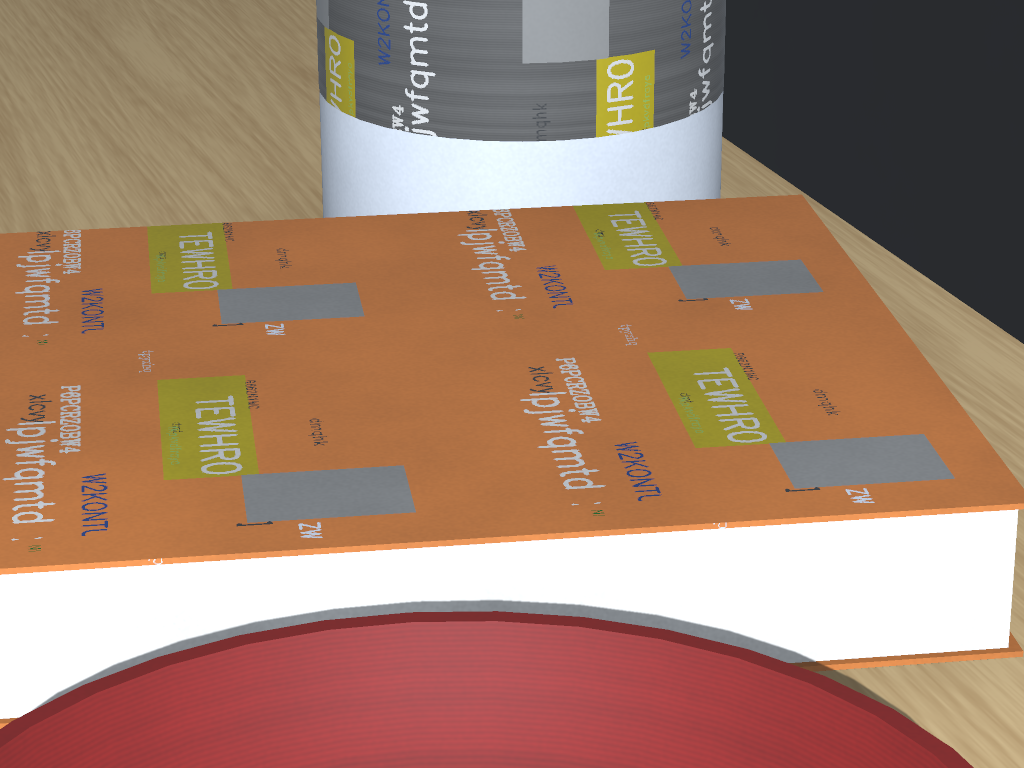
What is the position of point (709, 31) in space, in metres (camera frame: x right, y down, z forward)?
(0.041, -0.074, 0.584)

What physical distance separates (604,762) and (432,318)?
0.15 metres

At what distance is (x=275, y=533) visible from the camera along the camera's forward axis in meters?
0.43

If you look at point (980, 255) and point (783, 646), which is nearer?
point (783, 646)

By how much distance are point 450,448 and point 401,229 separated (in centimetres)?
11.0

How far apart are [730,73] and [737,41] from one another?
20mm

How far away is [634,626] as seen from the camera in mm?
381

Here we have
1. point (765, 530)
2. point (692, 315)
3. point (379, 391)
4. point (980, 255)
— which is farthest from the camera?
point (980, 255)

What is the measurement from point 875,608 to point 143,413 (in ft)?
0.41

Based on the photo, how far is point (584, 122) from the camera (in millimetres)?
569

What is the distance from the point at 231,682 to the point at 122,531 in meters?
0.06

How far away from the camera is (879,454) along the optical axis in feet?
1.49

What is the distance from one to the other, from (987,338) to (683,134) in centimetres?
7.6

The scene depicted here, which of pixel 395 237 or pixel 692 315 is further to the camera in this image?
pixel 395 237

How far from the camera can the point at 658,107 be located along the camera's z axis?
0.58m

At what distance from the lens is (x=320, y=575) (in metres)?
0.42

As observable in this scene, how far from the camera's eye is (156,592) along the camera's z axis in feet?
1.39

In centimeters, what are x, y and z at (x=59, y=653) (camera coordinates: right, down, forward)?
(-6.9, 4.1, 42.4)

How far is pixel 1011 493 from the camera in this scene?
439 mm

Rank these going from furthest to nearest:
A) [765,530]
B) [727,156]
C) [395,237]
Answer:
[727,156] → [395,237] → [765,530]

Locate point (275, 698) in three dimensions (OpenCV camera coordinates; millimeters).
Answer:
(-32, 42, 377)

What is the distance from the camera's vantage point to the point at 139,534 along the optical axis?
427 mm

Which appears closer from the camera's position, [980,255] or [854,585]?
[854,585]
